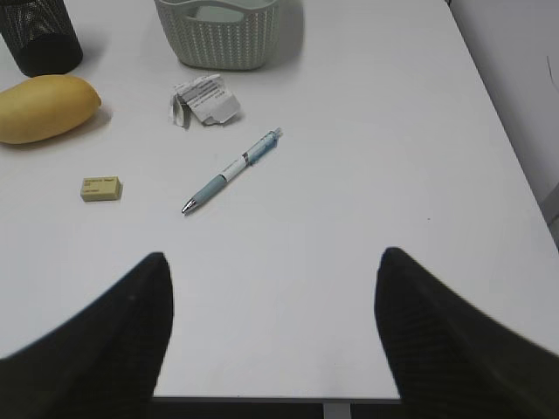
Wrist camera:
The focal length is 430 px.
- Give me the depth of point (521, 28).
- approx. 57.3 centimeters
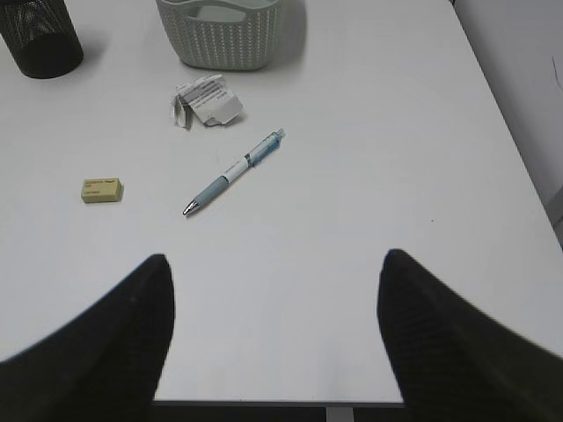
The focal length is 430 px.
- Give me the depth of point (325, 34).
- approx. 58.7 centimeters
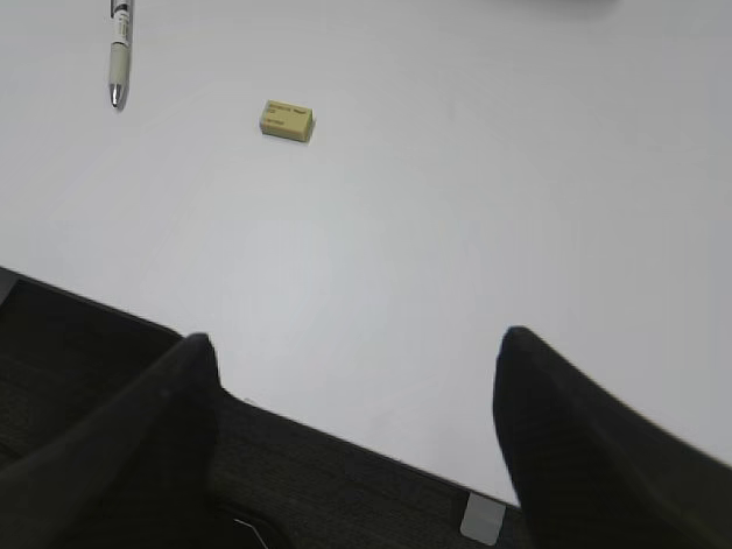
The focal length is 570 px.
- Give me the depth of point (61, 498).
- approx. 6.7 centimeters
